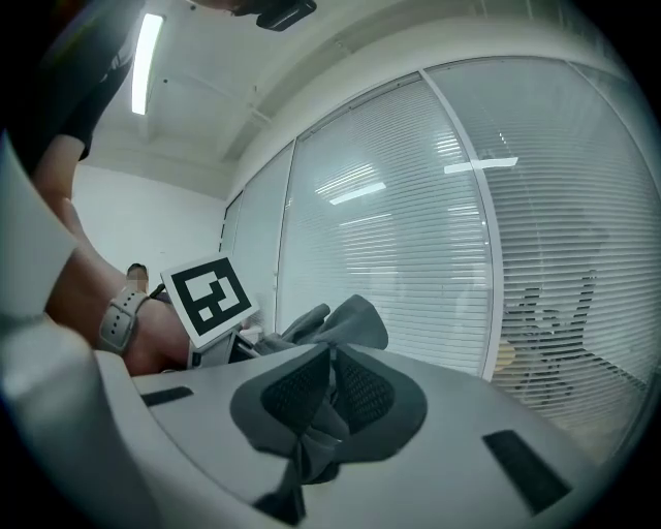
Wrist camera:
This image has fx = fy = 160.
Range to pixel [277, 219] (centimetres)? Round it. Return JSON.
=> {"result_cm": 109}
At what distance from the camera does pixel [335, 257] appear (centimetres)? Round it. Return JSON.
=> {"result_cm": 74}
Estimate the extra distance from the camera to pixel [253, 279] compared with pixel [411, 137]. I need it in centimetres. Round it. Return JSON.
=> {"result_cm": 69}
Distance, pixel [232, 350] to pixel [277, 219] (centimetres)? Round it. Return JSON.
=> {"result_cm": 111}
For this image, determine the depth of pixel [459, 314]. I need it in centimetres. Round it. Return JSON.
=> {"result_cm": 39}
how far pixel [459, 314] from pixel [440, 134]
I need it in centimetres. Round it. Return JSON.
=> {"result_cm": 69}
